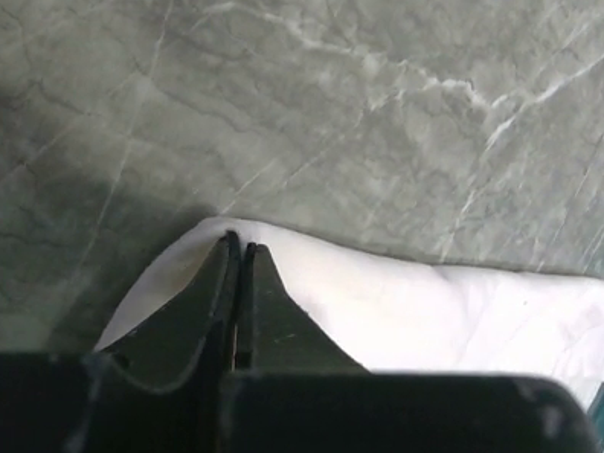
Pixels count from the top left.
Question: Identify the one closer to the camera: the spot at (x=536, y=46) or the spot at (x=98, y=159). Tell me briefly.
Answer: The spot at (x=98, y=159) is closer.

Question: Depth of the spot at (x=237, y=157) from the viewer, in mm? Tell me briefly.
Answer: I'd estimate 154 millimeters.

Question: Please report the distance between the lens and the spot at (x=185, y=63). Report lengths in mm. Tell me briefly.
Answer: 131 millimeters from the camera.

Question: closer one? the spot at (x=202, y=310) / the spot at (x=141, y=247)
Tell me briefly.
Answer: The spot at (x=202, y=310), it seems.

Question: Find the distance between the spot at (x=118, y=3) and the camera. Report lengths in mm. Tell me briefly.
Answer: Approximately 114 millimeters.

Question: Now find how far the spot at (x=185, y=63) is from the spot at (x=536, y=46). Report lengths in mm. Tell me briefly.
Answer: That's roughly 175 millimeters.

